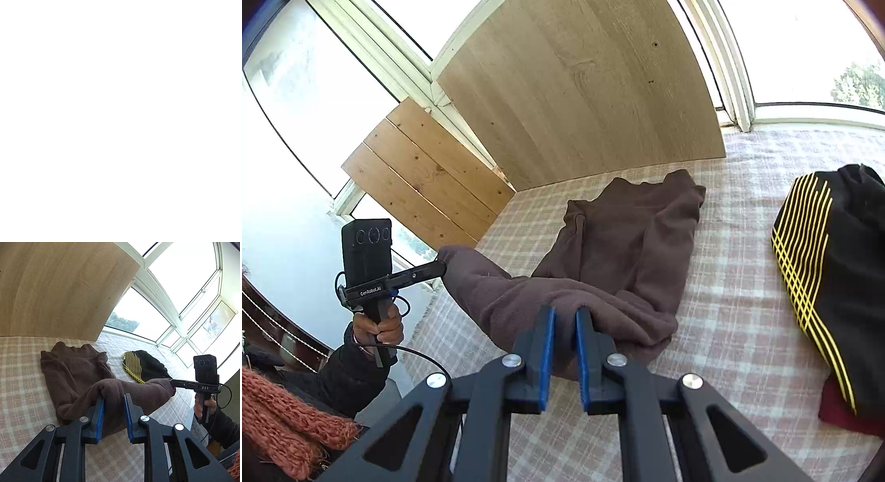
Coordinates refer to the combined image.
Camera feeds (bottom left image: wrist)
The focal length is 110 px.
how far away is the brown fleece garment at (x=75, y=367) from the camera in this shot
(Unit: cm)
=> The distance between the lens and the brown fleece garment at (x=75, y=367) is 32.8 cm.
Need the closer of the wooden board at (x=42, y=288) and point (x=146, y=328) to the camera.
=> Between point (x=146, y=328) and the wooden board at (x=42, y=288), the nearer to the camera turns out to be the wooden board at (x=42, y=288).
From this vantage point, how far off is point (x=167, y=302)? (Unit: cm)
=> Point (x=167, y=302) sits 75.8 cm from the camera.
What is the distance between the camera and point (x=169, y=411)? (Unit: cm)
=> The camera is separated from point (x=169, y=411) by 50.3 cm.
